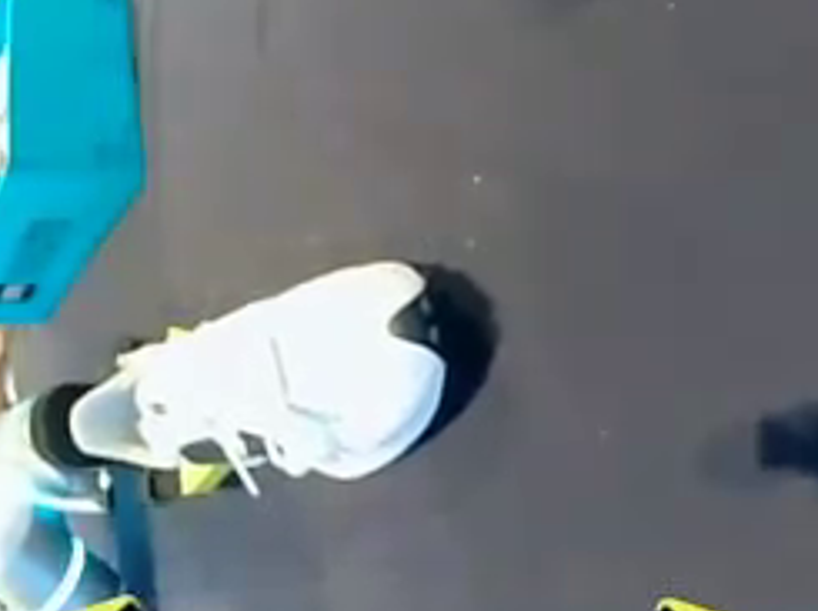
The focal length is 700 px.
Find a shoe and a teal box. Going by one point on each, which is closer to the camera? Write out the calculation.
Shoe: at (322, 378), depth: about 34.0 cm
Teal box: at (25, 235), depth: about 63.0 cm
Depths: 34.0 < 63.0
Answer: shoe
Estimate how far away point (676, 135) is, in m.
0.272
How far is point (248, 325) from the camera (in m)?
0.370
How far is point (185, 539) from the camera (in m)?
0.595
